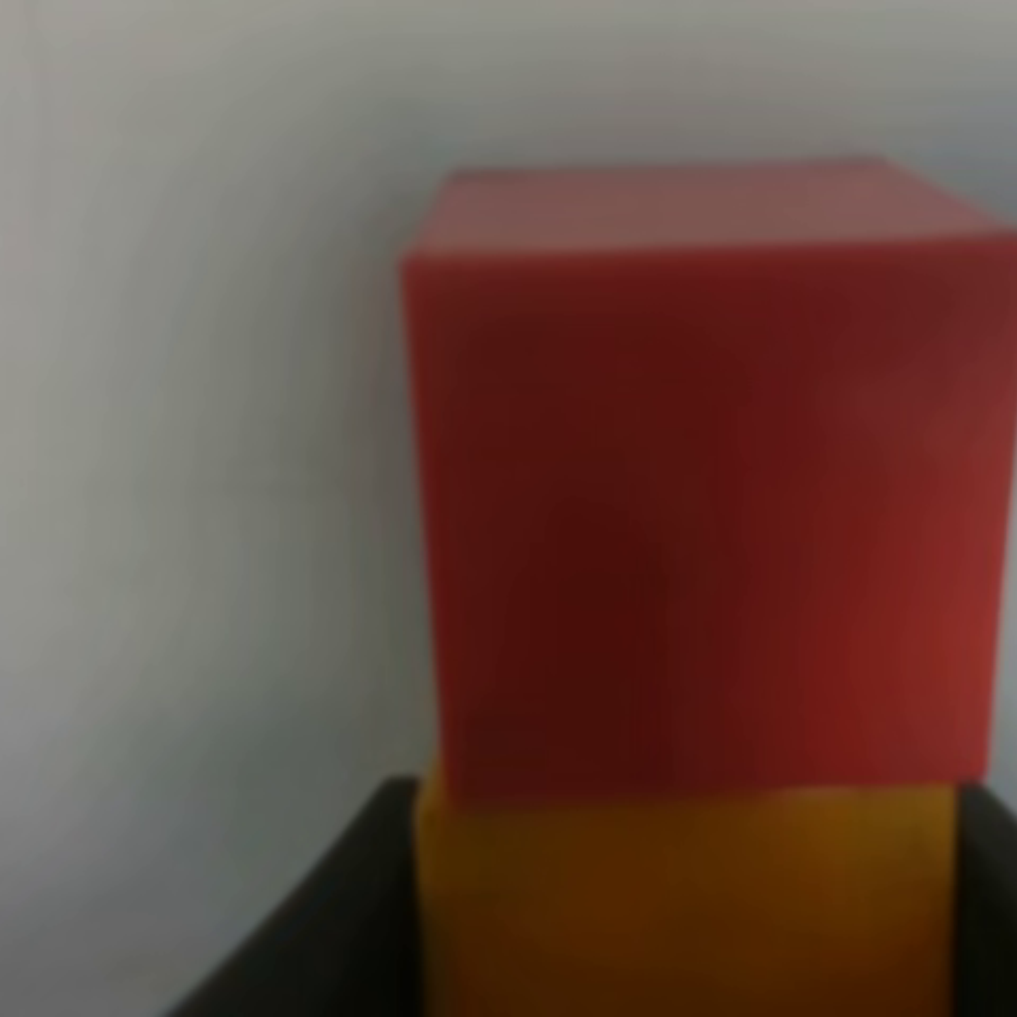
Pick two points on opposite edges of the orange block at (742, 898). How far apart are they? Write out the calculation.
Physical span: about 4.3 cm
Opposite edges: (418, 898), (952, 898)
Span in pixels = 952 - 418 = 534 px
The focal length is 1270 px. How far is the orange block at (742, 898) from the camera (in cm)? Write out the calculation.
Distance from the camera = focal length * physical span / span in pixels = 1270 * 4.3 / 534 = 10.2 cm
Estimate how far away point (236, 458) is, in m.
0.120
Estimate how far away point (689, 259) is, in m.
0.084
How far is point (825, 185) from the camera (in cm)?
10.4
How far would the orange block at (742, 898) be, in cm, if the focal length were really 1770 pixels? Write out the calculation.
Distance from the camera = focal length * physical span / span in pixels = 1770 * 4.3 / 534 = 14.3 cm
